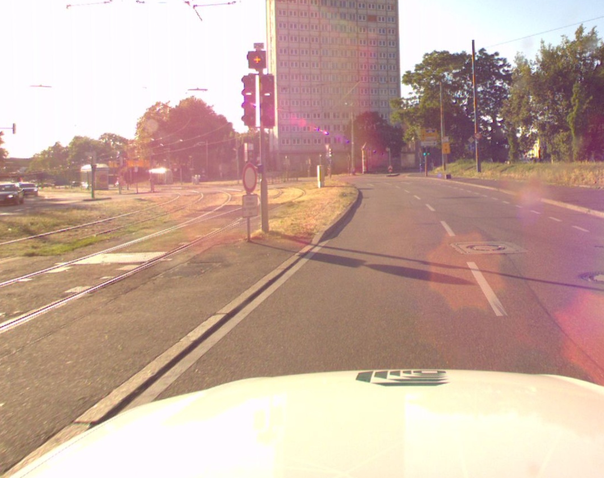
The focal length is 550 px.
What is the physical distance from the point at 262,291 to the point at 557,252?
496cm

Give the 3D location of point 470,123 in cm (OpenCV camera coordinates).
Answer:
(2370, -1560, 7239)

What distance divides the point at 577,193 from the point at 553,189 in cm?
341

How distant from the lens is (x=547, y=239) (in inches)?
402

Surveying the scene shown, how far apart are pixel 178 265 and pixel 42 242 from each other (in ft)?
19.9

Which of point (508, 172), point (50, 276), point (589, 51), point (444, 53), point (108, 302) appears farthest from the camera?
point (444, 53)

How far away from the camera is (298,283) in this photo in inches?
293

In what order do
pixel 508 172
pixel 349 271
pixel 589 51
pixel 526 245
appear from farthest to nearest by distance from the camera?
1. pixel 589 51
2. pixel 508 172
3. pixel 526 245
4. pixel 349 271

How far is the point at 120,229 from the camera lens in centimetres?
1609

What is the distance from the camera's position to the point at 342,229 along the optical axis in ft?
44.3

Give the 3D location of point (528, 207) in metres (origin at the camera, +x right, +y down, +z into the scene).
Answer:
(7.47, -0.97, 17.08)

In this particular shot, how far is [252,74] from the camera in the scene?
462 inches

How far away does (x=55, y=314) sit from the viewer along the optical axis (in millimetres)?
6443

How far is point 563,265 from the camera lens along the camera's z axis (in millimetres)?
7678

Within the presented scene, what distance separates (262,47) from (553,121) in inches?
1511

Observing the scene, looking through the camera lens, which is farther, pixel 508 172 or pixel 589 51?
pixel 589 51

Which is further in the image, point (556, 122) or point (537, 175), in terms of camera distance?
point (556, 122)

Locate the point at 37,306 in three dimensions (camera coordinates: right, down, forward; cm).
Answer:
(-288, 70, 698)

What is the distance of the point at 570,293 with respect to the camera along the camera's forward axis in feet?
20.2

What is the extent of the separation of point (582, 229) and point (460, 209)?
5938 millimetres

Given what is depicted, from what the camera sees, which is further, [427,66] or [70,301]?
[427,66]

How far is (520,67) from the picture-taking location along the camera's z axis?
4482 centimetres

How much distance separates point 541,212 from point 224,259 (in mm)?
10098
